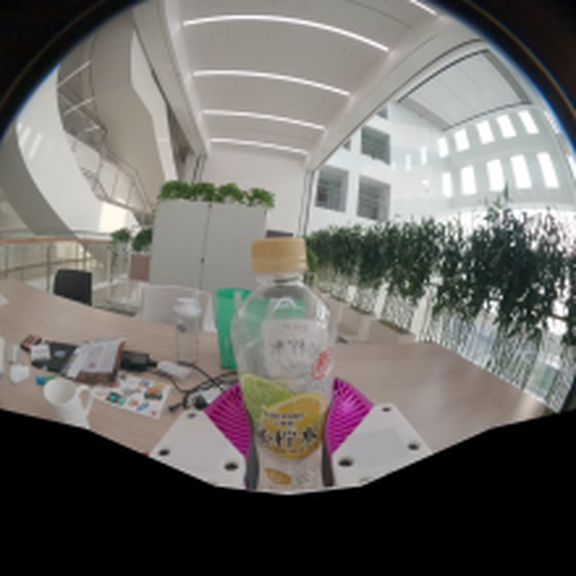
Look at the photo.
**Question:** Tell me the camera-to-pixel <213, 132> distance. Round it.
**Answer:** approx. 6.5 m

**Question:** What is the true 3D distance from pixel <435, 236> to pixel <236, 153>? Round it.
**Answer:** approx. 7.8 m

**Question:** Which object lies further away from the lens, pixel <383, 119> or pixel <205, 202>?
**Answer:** pixel <383, 119>

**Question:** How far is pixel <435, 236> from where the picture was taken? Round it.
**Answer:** approx. 2.3 m

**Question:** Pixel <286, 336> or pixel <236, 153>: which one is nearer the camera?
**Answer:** pixel <286, 336>

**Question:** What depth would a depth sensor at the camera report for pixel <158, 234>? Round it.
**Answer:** approx. 2.7 m

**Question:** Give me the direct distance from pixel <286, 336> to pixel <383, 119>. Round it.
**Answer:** approx. 7.7 m

